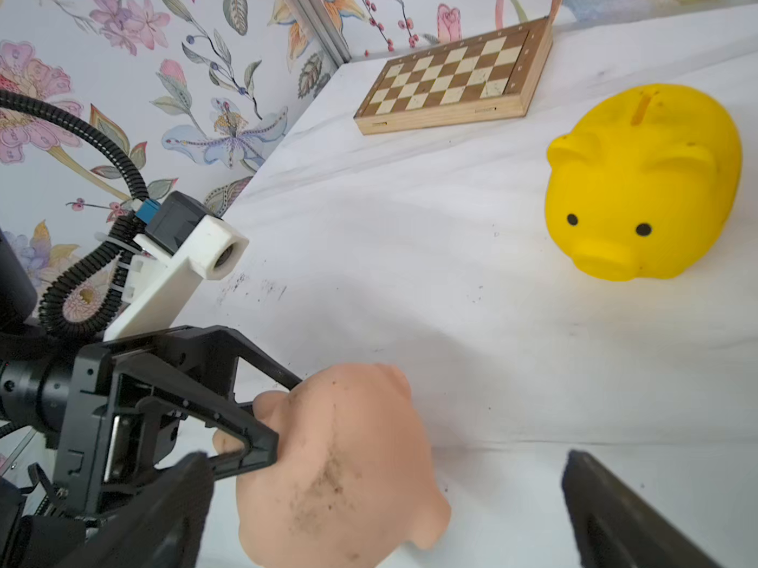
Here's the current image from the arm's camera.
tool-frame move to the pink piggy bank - 1.8 cm to the left / 7.9 cm down / 4.7 cm forward
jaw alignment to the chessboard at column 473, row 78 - 10.3 cm to the right / 8.5 cm up
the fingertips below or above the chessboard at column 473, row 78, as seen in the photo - below
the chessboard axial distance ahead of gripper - 41.8 cm
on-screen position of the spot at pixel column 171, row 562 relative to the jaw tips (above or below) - below
